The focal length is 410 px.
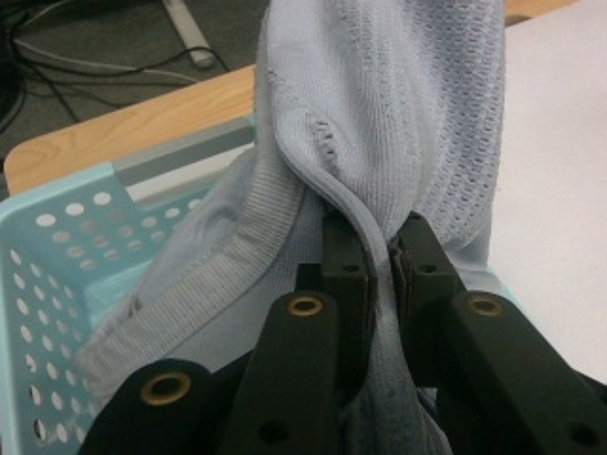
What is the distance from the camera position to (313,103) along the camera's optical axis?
108 mm

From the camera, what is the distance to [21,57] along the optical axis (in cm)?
142.0

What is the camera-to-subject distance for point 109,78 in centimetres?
136.0

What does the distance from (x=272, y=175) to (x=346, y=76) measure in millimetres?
34

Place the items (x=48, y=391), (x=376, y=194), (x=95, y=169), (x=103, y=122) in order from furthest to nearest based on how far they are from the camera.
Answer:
(x=103, y=122) → (x=95, y=169) → (x=48, y=391) → (x=376, y=194)

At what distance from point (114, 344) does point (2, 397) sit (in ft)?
0.30

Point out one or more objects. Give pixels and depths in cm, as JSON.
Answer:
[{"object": "basket", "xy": [35, 275], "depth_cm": 22.9}]

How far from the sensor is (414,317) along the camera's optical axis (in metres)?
0.08

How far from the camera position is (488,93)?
0.11 m

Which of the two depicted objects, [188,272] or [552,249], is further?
[552,249]

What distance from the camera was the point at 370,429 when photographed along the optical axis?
78mm

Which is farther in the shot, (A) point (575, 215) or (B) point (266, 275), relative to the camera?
(A) point (575, 215)

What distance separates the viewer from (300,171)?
0.10 meters

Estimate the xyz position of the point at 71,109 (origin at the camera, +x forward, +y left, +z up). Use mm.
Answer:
(1291, 704, 361)

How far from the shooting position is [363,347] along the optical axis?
0.257 feet

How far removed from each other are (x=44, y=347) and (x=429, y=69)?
211 mm

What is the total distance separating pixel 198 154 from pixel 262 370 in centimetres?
20.3

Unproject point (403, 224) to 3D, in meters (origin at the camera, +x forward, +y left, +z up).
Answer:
(0.100, -0.025, 0.001)
